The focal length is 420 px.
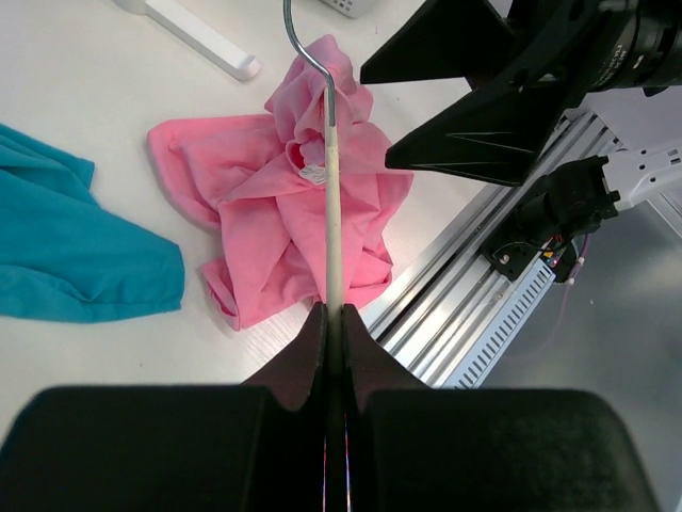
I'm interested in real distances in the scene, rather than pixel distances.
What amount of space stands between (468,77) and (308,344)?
10.57 inches

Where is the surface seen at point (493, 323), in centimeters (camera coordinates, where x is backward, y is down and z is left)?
(-56.6, 8.7, -20.7)

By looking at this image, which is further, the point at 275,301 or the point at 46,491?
the point at 275,301

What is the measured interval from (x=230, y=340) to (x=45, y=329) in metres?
0.177

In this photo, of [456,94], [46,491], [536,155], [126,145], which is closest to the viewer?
[46,491]

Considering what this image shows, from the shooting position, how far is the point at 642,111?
70.8 cm

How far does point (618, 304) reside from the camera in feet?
2.120

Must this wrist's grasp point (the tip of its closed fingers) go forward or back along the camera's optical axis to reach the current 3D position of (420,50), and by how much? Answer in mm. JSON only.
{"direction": "forward", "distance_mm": 131}

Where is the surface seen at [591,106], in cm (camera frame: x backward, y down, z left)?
(-76.1, -28.5, -46.2)

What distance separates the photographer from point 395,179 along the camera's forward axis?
1.612ft

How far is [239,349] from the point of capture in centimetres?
45.4

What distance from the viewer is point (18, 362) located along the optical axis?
388 millimetres

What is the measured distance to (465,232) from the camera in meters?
0.597

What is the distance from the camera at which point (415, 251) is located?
1.839 ft

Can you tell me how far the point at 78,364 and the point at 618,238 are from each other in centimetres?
78.7

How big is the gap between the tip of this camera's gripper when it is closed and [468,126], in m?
0.133

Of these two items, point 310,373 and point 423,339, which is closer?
point 310,373

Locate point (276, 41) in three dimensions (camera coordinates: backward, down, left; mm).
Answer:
(-584, -309, 94)

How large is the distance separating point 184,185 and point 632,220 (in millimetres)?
723

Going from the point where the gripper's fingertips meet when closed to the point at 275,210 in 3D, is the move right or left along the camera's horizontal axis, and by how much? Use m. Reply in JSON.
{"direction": "left", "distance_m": 0.073}

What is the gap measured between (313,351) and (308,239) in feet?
1.165

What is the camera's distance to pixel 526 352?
22.42 inches

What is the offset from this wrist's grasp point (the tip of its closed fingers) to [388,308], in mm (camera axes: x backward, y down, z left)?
(-376, 42, -60)

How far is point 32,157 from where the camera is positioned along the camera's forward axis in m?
0.416

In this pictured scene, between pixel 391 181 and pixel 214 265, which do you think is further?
pixel 391 181

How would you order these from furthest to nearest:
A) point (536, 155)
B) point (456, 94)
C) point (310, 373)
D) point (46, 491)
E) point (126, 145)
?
1. point (456, 94)
2. point (126, 145)
3. point (536, 155)
4. point (310, 373)
5. point (46, 491)

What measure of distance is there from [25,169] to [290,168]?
0.268 metres
